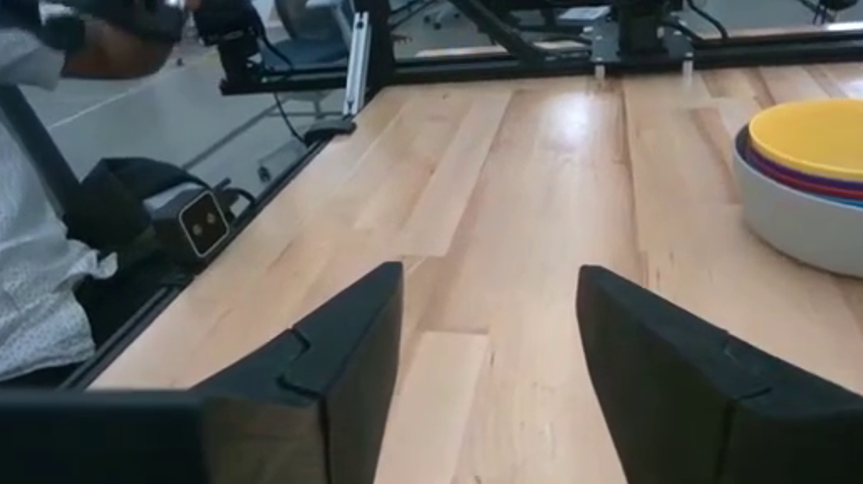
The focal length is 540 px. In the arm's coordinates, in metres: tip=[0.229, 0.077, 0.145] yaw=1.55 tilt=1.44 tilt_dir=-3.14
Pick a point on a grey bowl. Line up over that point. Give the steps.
Grey bowl: pixel (862, 243)
Spot straight below the gripper: below the image
Gap right in the image ≈ 0.208 m
Gap up in the image ≈ 0.172 m
Image right, in the arm's axes = (cos(yaw), sin(yaw)) = (cos(1.55), sin(1.55)) = (0.021, 1.000)
Image up, in the arm's axes = (-sin(yaw), cos(yaw)) = (-1.000, 0.021)
Move = gap right × image right + gap up × image up = 0.208 × (0.021, 1.000) + 0.172 × (-1.000, 0.021) = (-0.168, 0.212) m
Goal = tip + move = (0.229, 0.077) + (-0.168, 0.212) = (0.061, 0.289) m
Length of the move = √((-0.168)² + 0.212²) = 0.270 m
Already lined up (within 0.02 m)? 0.270 ≥ 0.02, so no
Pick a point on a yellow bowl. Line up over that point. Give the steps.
Yellow bowl: pixel (853, 139)
Spot straight below the gripper: below the image
Gap right in the image ≈ 0.259 m
Gap up in the image ≈ 0.265 m
Image right, in the arm's axes = (cos(yaw), sin(yaw)) = (cos(1.55), sin(1.55)) = (0.021, 1.000)
Image up, in the arm's axes = (-sin(yaw), cos(yaw)) = (-1.000, 0.021)
Move = gap right × image right + gap up × image up = 0.259 × (0.021, 1.000) + 0.265 × (-1.000, 0.021) = (-0.260, 0.265) m
Goal = tip + move = (0.229, 0.077) + (-0.260, 0.265) = (-0.031, 0.342) m
Length of the move = √((-0.260)² + 0.265²) = 0.371 m
Already lined up (within 0.02 m)? 0.371 ≥ 0.02, so no
